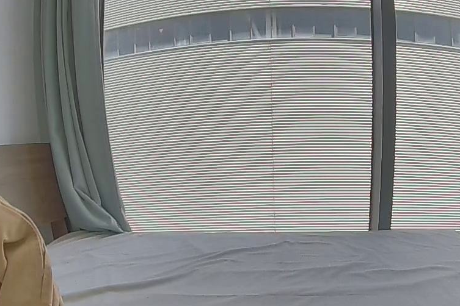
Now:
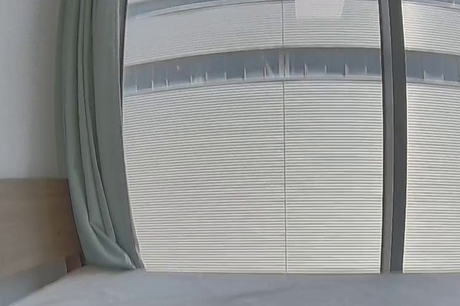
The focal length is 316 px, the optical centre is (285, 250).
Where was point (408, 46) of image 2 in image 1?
[399, 8]
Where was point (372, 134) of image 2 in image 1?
[360, 97]
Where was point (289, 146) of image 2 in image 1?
[277, 106]
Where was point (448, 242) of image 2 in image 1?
[437, 204]
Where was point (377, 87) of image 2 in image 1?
[367, 49]
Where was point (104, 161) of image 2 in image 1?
[87, 125]
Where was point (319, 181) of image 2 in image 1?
[307, 142]
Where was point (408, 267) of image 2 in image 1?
[397, 225]
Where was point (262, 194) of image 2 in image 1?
[250, 155]
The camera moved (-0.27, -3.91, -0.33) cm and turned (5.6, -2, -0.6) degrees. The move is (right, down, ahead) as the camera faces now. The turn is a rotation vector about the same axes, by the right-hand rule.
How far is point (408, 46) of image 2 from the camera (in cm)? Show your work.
Same point in image 1: (399, 8)
Lens distortion: too large to triangulate
Estimated depth ≈ 129.9 cm
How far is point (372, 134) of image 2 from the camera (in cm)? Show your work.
Same point in image 1: (360, 97)
Lens distortion: too large to triangulate
Estimated depth ≈ 146.2 cm
